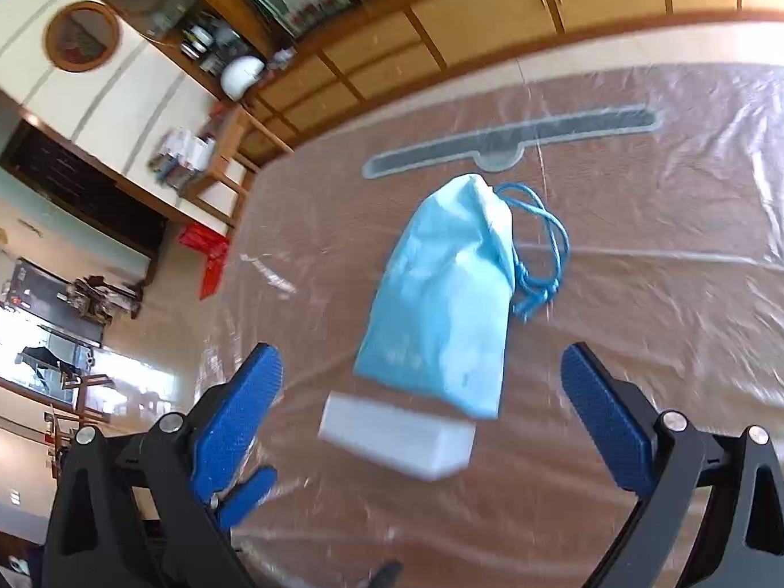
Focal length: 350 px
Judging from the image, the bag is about 12.9 cm long.
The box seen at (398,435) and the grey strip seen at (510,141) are 23.4 cm apart.
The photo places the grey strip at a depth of 27.6 cm.
